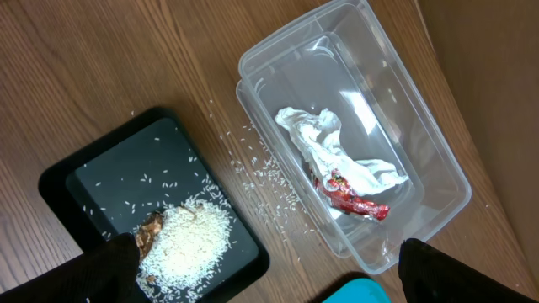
If the gripper moves 55 cm in the direction it points, is it still short of the black tray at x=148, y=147, or not? No.
Which direction and how far sideways to align the fingertips with the black tray in centimetres? Should be 17.2 cm left.
